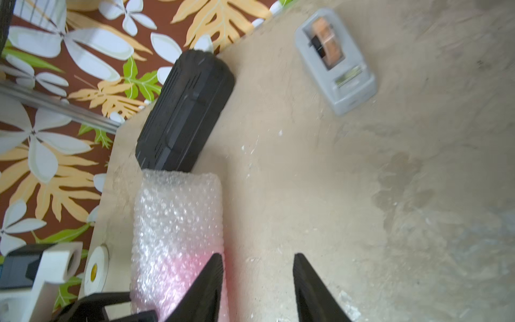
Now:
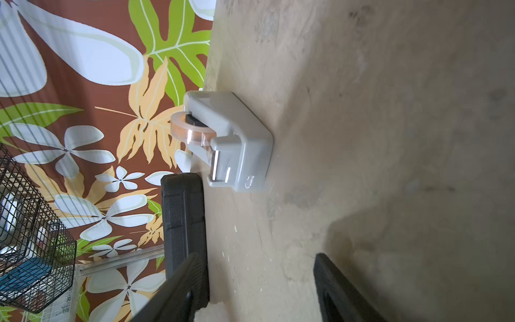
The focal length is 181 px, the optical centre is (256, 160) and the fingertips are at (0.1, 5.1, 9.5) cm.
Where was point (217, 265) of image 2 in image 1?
[217, 156]
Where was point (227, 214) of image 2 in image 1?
[272, 120]
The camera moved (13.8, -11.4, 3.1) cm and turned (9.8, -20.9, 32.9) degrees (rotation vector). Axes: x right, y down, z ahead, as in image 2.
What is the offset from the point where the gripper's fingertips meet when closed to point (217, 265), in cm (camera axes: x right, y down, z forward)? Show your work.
Same point in image 1: (217, 156)
Lens distortion: small, but non-square pixels can throw off triangulation
Depth by eye ≈ 29.3 cm
Right of the camera ≈ -6.3 cm
Down from the camera ≈ 15.8 cm
From the fingertips = (right, down, depth) − fingertips = (-6.3, 15.8, 29.3) − (0.1, 5.1, 9.5) = (-6.4, 10.7, 19.8) cm
Between the fingers? no
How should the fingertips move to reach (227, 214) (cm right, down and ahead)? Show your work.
Same point in image 1: (272, 120)
Lens distortion: small
With the camera's turn undone = (272, 120) rotated by (-9.8, 20.9, -32.9) degrees = (321, 127)
Shift in x = 321 − 227 = 94 px
Pixels from centre = 321 − 256 = 65 px
Depth = (focal length × move right − pixels from centre × move ahead) / shift = (181 × 13.8 − 65 × 3.1) / 94 = (2497.8 − 201.5) / 94 = 2296.3 / 94 = 24.4 cm
Right of the camera ≈ -3.9 cm
Down from the camera ≈ 6.8 cm
From the fingertips = (right, down, depth) − fingertips = (-3.9, 6.8, 24.4) − (0.1, 5.1, 9.5) = (-4.0, 1.7, 14.9) cm
Between the fingers? no
